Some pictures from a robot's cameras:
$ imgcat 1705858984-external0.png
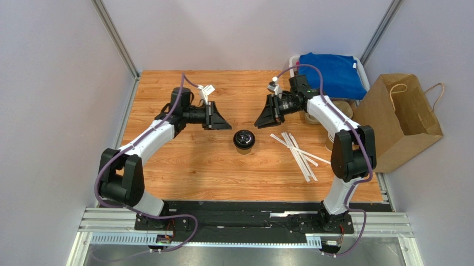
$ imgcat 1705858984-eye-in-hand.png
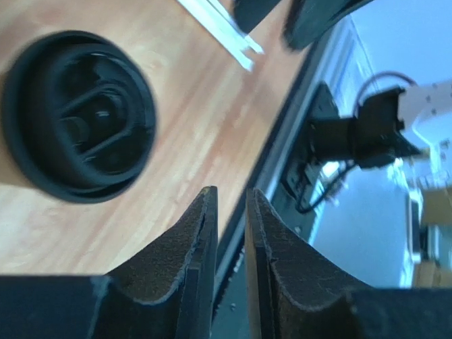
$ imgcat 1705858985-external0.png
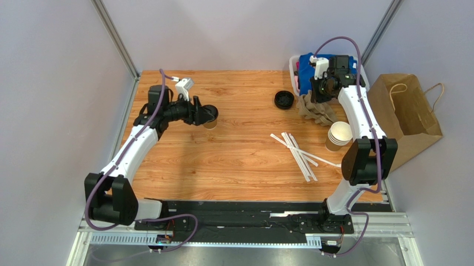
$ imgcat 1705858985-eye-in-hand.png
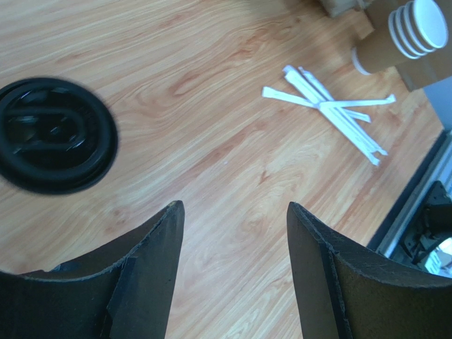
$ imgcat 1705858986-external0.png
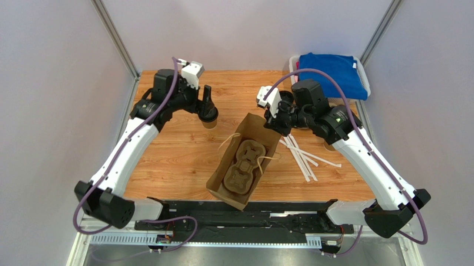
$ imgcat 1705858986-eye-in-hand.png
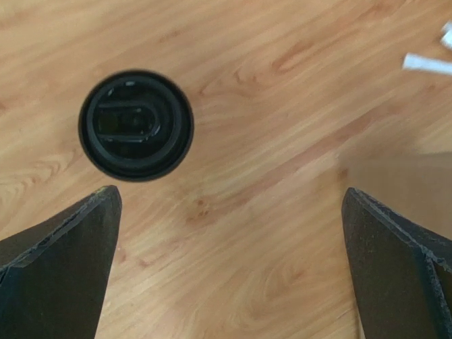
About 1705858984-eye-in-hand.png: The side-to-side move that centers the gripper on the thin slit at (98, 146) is 6.6 centimetres to the left.
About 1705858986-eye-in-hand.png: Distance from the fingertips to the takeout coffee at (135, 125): 19.8 centimetres.
